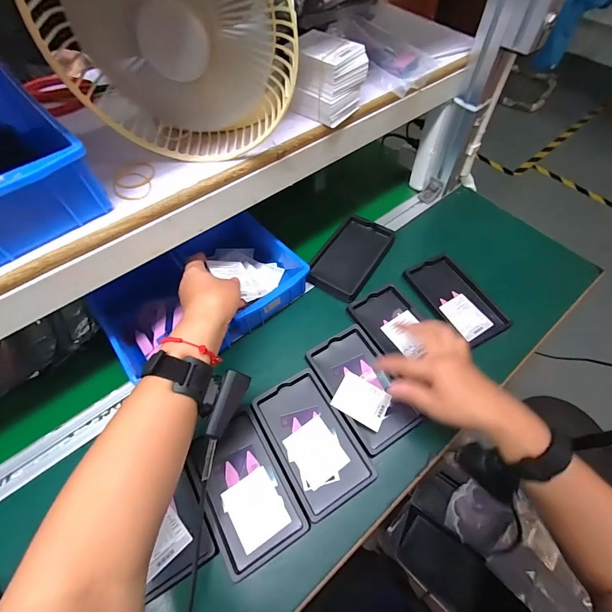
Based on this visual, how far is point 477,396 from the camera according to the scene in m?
0.334

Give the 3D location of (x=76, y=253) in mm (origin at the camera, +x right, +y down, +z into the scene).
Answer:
(-203, -46, 297)

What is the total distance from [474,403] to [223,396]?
0.858ft

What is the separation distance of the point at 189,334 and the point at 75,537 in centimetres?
16.3

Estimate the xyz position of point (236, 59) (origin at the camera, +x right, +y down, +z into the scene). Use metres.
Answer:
(-0.065, -0.231, 0.311)

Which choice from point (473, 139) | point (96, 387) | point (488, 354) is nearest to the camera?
point (96, 387)

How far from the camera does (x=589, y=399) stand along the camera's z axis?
101.0 centimetres

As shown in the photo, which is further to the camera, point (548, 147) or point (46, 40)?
point (548, 147)

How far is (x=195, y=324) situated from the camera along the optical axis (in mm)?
323

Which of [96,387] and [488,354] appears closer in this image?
[96,387]

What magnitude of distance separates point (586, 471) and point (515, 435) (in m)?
0.070

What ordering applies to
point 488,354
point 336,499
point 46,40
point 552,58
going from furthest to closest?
point 552,58 > point 488,354 > point 336,499 > point 46,40

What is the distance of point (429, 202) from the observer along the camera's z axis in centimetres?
62.8

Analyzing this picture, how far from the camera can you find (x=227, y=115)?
0.347 meters

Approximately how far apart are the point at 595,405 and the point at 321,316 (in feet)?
3.502

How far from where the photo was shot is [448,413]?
343mm

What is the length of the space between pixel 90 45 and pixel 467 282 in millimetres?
537

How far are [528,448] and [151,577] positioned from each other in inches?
15.62

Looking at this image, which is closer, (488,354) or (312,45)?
(312,45)

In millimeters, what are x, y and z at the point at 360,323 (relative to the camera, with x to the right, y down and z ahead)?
(82, 26, 482)

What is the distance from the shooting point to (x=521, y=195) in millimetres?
1802

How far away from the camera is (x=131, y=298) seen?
1.560 feet

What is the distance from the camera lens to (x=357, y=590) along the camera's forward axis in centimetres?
41.5
